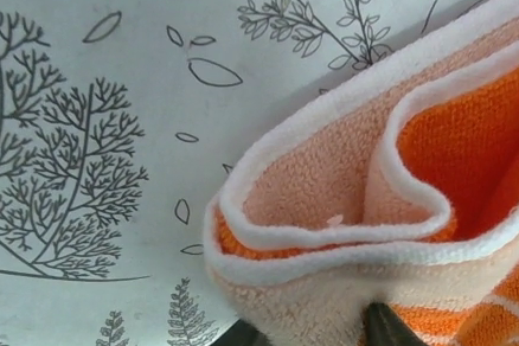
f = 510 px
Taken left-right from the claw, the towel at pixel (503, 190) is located 2.0 in right.
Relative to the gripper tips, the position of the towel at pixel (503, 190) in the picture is higher.
